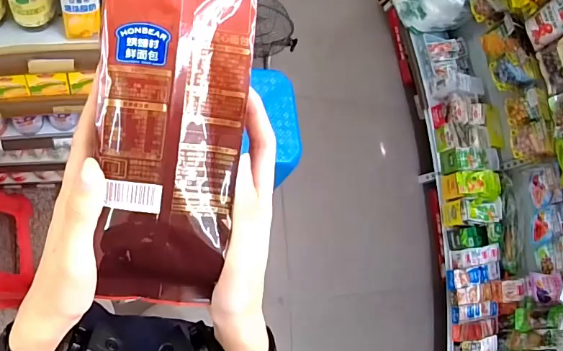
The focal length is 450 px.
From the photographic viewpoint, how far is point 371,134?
6.357 ft

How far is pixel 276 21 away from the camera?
144.5 cm

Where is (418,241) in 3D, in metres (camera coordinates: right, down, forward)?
(0.630, 0.271, 1.917)

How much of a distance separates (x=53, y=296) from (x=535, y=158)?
180.2cm

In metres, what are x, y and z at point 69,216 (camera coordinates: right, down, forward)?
(-0.111, 0.021, 0.214)

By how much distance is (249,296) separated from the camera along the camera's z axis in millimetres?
279

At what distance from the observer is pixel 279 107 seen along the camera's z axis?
3.974ft

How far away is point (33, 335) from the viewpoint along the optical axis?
0.803ft

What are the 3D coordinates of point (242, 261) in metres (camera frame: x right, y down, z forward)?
(-0.023, 0.051, 0.262)

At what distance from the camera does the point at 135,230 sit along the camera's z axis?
237 mm

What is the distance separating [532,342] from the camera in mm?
1471

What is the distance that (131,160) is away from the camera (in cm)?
22.4

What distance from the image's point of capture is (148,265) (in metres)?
0.250
